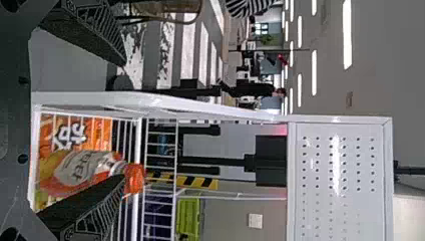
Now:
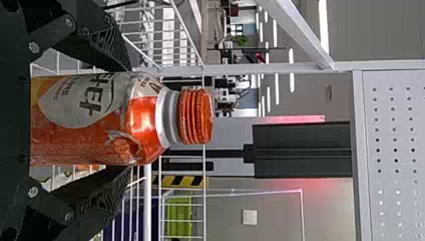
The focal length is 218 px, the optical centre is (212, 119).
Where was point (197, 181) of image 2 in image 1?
[207, 182]
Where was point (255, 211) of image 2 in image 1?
[260, 215]
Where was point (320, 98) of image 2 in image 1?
[341, 104]
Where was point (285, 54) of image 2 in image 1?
[308, 56]
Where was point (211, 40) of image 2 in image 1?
[234, 41]
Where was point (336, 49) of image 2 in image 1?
[358, 54]
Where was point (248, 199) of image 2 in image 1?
[254, 203]
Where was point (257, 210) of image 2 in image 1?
[262, 214]
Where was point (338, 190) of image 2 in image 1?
hidden
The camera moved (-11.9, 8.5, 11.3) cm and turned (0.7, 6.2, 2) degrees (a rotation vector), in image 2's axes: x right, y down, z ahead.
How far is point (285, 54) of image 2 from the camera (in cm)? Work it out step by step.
Match in image 1: (308, 56)
Lens distortion: small
With the camera's turn undone = (308, 56) rotated by (-0.7, -6.2, -2) degrees = (279, 59)
Parallax in x = 279 − 285 = -6 px, too small to triangulate
Depth ≈ 646.3 cm
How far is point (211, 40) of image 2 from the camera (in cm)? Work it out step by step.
Match in image 1: (234, 41)
Lens distortion: small
With the camera's turn undone = (234, 41) rotated by (-0.7, -6.2, -2) degrees = (208, 44)
Parallax in y = 44 − 40 = 4 px, too small to triangulate
Depth ≈ 742.1 cm
